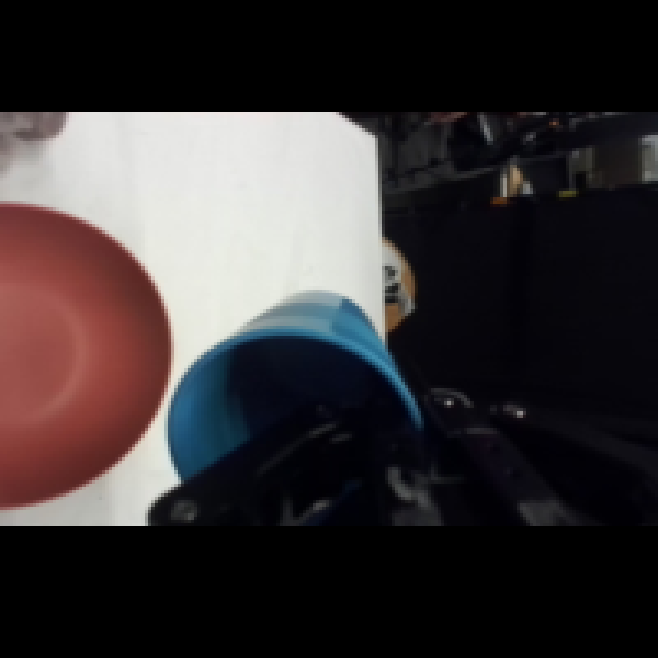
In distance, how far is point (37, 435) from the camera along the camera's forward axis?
265 mm

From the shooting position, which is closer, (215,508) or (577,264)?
(215,508)

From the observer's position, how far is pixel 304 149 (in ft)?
1.724

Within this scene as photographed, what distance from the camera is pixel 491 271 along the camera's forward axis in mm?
1302

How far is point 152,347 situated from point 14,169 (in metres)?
0.150

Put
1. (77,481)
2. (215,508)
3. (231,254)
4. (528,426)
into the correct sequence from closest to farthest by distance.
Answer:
(215,508), (528,426), (77,481), (231,254)

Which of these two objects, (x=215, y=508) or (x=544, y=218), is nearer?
(x=215, y=508)

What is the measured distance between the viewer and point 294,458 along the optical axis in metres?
0.100

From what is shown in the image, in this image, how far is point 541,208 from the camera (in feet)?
4.064

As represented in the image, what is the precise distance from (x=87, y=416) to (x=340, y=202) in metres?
0.439

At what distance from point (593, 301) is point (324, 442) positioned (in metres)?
1.281

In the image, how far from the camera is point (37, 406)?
0.890 feet

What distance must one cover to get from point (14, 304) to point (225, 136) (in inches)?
10.33

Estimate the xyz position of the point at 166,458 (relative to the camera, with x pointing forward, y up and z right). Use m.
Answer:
(0.353, -0.116, -0.145)

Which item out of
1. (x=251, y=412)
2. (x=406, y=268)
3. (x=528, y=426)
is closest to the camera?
(x=528, y=426)

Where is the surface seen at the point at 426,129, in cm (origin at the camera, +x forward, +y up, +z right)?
(254.3, 128.0, 62.2)

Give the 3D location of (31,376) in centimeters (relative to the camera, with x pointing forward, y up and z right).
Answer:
(26.9, -3.3, -20.3)

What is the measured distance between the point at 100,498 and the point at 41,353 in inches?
4.80

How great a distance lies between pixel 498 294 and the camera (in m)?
1.283

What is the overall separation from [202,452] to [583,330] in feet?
4.181

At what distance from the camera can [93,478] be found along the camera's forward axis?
0.812 feet

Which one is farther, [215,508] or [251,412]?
[251,412]

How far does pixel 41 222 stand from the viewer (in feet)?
0.786
